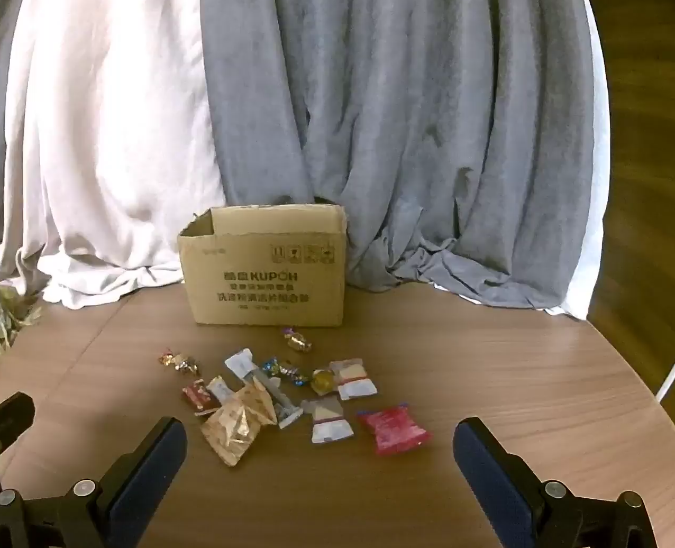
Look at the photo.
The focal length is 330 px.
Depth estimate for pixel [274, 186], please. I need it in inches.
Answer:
21.1
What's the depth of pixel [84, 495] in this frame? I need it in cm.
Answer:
4.6
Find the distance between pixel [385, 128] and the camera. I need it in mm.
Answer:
447
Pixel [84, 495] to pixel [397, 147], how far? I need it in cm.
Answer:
54.0
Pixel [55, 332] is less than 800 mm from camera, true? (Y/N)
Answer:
Y
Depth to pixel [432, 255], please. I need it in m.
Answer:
0.625
